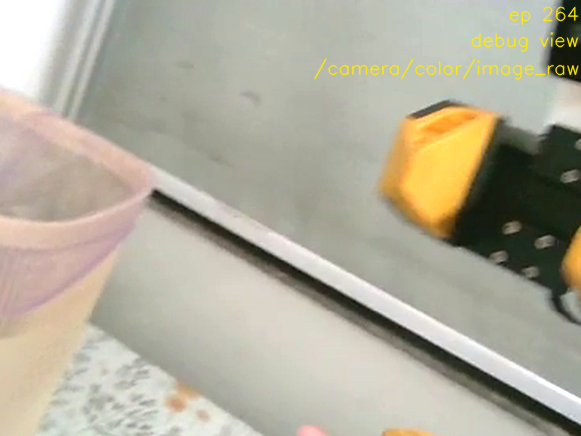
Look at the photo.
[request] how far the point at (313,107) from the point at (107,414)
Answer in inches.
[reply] Approximately 17.9 inches.
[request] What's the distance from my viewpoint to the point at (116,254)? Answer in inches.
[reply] Approximately 21.6 inches.
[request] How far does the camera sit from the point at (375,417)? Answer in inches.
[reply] Approximately 34.9 inches.
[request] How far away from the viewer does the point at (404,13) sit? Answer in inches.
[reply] Approximately 29.9 inches.
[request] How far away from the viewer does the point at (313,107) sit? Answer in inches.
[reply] Approximately 32.0 inches.
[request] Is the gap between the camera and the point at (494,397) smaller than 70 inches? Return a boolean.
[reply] True
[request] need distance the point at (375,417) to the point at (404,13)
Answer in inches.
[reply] Approximately 21.5 inches.
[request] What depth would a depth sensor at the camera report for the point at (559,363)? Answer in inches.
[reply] Approximately 30.4 inches.
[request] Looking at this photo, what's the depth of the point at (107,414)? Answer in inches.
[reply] Approximately 27.6 inches.
